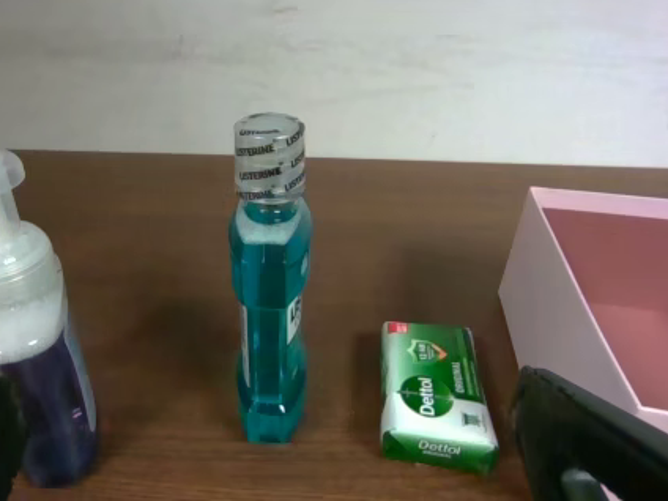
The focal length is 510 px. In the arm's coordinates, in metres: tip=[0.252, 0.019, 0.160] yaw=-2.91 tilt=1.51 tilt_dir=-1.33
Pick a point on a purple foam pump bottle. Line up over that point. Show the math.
Purple foam pump bottle: pixel (16, 328)
Where the gripper would land: below the image
Gap right in the image ~ -0.107 m
Gap up in the image ~ 0.096 m
Image right, in the arm's axes = (cos(yaw), sin(yaw)) = (cos(-2.91), sin(-2.91)) = (-0.973, -0.230)
Image up, in the arm's axes = (-sin(yaw), cos(yaw)) = (0.230, -0.973)
Move = gap right * image right + gap up * image up = -0.107 * (-0.973, -0.230) + 0.096 * (0.230, -0.973) = (0.126, -0.069) m
New position = tip + move = (0.252, 0.019) + (0.126, -0.069) = (0.378, -0.050) m
Distance to move = sqrt(0.126**2 + (-0.069)**2) = 0.144 m
Already lined up (within 0.02 m)? 0.144 >= 0.02, so no
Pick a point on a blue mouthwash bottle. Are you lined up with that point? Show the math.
Blue mouthwash bottle: pixel (271, 289)
Where the gripper would land: below the image
Gap right in the image ~ -0.001 m
Gap up in the image ~ 0.118 m
Image right, in the arm's axes = (cos(yaw), sin(yaw)) = (cos(-2.91), sin(-2.91)) = (-0.973, -0.230)
Image up, in the arm's axes = (-sin(yaw), cos(yaw)) = (0.230, -0.973)
Move = gap right * image right + gap up * image up = -0.001 * (-0.973, -0.230) + 0.118 * (0.230, -0.973) = (0.028, -0.115) m
New position = tip + move = (0.252, 0.019) + (0.028, -0.115) = (0.280, -0.096) m
Distance to move = sqrt(0.028**2 + (-0.115)**2) = 0.118 m
Lined up (within 0.02 m)? 0.118 >= 0.02, so no
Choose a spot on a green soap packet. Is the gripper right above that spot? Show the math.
Green soap packet: pixel (437, 396)
Where the gripper would land: below the image
Gap right in the image ~ 0.090 m
Gap up in the image ~ 0.131 m
Image right, in the arm's axes = (cos(yaw), sin(yaw)) = (cos(-2.91), sin(-2.91)) = (-0.973, -0.230)
Image up, in the arm's axes = (-sin(yaw), cos(yaw)) = (0.230, -0.973)
Move = gap right * image right + gap up * image up = 0.090 * (-0.973, -0.230) + 0.131 * (0.230, -0.973) = (-0.057, -0.148) m
New position = tip + move = (0.252, 0.019) + (-0.057, -0.148) = (0.195, -0.129) m
Distance to move = sqrt((-0.057)**2 + (-0.148)**2) = 0.159 m
Lined up (within 0.02 m)? 0.159 >= 0.02, so no
